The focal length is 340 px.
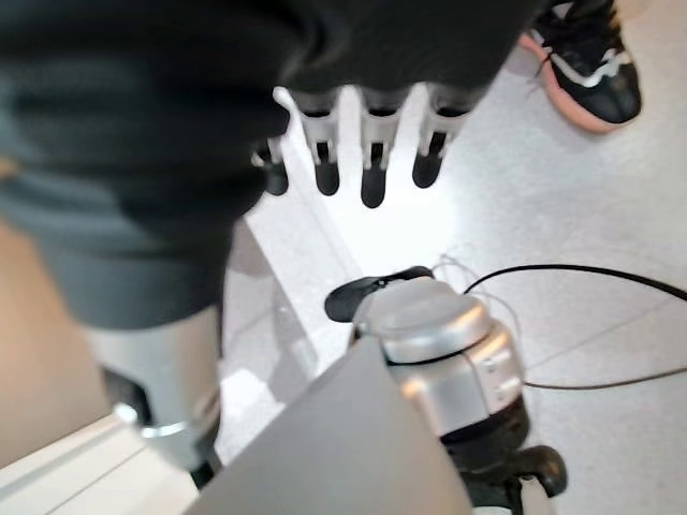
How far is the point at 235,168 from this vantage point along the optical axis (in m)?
0.06

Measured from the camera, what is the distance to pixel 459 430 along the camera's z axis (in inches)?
7.11

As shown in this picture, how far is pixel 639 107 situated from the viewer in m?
0.47

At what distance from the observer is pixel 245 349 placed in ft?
2.15

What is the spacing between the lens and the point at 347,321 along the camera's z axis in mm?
594

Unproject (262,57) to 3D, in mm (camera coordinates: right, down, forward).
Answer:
(-10, -33, 51)

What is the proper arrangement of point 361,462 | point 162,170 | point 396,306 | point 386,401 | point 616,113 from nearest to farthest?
1. point 162,170
2. point 361,462
3. point 386,401
4. point 396,306
5. point 616,113

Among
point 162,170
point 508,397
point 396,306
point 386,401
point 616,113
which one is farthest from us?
point 616,113

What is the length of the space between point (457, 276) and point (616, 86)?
1.100 ft

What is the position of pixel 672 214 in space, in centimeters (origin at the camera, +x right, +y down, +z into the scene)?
(51.3, -8.9, 49.9)

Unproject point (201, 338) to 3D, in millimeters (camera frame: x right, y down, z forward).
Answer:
(-27, 14, 74)

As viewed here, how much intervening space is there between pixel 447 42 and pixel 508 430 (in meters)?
0.19

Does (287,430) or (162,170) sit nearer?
(162,170)

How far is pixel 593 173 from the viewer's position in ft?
1.71

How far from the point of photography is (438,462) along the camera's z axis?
94 millimetres

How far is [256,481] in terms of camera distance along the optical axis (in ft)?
0.29

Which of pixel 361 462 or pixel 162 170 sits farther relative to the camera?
pixel 361 462

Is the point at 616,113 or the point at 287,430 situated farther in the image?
the point at 616,113

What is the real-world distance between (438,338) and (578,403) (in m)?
0.52

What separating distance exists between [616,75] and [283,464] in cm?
63.9

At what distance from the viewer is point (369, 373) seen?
14.1 centimetres

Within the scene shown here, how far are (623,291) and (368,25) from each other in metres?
0.64
